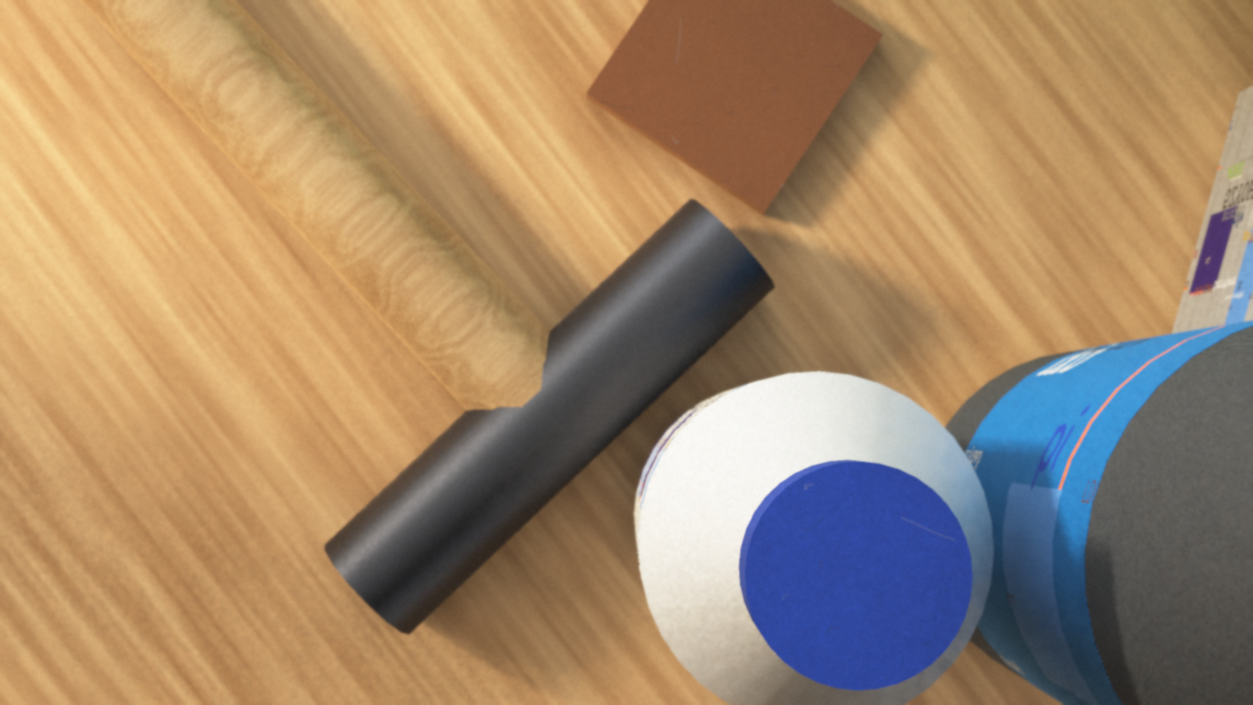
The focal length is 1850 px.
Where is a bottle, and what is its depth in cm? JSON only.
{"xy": [812, 542], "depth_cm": 24.3}
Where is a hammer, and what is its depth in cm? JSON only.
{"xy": [444, 306], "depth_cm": 39.2}
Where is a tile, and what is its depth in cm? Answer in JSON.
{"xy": [734, 83], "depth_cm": 41.3}
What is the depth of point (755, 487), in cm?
26.8
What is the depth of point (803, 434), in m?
0.275
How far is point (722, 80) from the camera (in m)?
0.413
